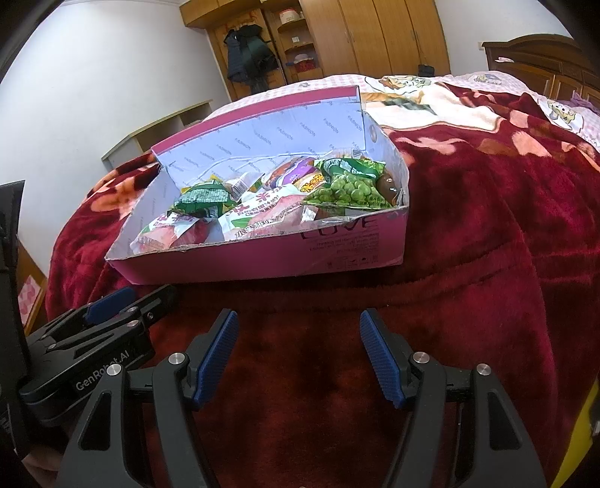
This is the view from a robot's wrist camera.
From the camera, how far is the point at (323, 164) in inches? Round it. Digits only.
6
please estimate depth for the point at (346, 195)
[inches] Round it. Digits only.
5
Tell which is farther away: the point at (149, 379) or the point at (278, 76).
point at (278, 76)
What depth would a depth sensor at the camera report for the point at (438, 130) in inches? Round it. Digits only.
11
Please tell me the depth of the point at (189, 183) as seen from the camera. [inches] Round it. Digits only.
12
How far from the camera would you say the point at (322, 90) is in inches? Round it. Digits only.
8
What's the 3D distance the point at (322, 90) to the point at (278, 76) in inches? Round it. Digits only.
128
